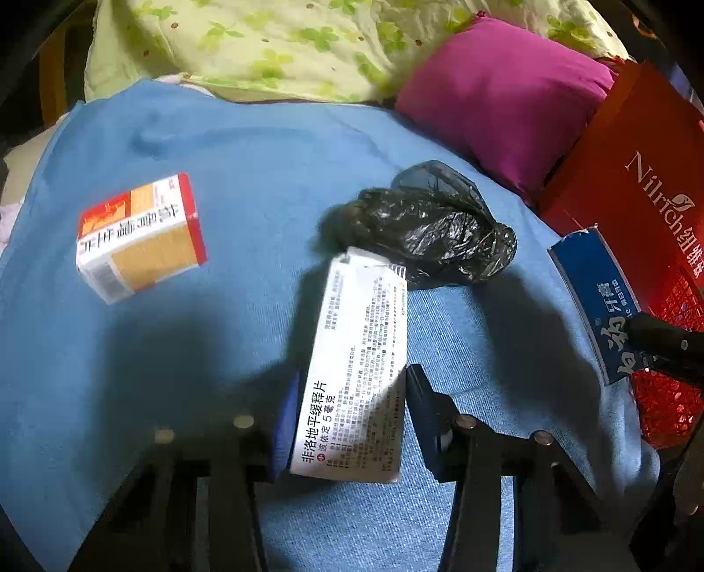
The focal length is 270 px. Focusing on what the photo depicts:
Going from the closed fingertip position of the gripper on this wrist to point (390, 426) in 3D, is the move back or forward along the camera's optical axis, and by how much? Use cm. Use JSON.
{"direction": "back", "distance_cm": 3.3}

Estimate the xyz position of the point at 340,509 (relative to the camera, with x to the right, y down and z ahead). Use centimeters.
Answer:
(-0.5, 9.2, 9.3)

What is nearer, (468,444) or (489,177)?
(468,444)

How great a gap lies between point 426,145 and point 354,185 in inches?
8.39

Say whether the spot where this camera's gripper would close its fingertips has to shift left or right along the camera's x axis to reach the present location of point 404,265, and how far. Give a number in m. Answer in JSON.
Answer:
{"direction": "right", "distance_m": 0.029}

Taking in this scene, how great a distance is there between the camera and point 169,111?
0.249 meters

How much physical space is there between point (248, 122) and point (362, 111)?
0.231 metres

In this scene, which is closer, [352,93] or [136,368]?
[136,368]

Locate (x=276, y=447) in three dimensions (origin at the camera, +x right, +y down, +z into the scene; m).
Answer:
(-0.022, 0.043, 0.069)

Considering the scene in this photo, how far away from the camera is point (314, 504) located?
0.305 feet

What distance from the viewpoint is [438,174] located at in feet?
0.491

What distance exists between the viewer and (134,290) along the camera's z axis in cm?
12.7

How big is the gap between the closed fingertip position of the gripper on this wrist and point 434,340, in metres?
0.053

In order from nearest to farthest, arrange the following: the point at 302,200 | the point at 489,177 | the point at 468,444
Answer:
the point at 468,444 → the point at 302,200 → the point at 489,177

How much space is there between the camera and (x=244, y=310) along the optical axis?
142 mm

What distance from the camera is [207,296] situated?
142 mm

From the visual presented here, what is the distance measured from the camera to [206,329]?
0.132 metres

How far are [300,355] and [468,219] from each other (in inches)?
4.56

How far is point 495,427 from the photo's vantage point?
0.123 meters

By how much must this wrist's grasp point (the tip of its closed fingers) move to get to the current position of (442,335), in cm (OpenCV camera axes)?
(5.4, -1.4, 2.1)

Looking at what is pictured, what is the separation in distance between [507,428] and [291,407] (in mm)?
121

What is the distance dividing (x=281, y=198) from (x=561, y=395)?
0.860 feet

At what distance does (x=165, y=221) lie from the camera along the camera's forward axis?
113 mm

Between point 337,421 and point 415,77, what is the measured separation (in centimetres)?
57.1

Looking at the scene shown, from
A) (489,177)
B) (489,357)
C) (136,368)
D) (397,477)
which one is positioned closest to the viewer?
(397,477)

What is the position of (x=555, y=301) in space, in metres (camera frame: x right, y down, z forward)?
(0.192, 0.000, 0.200)
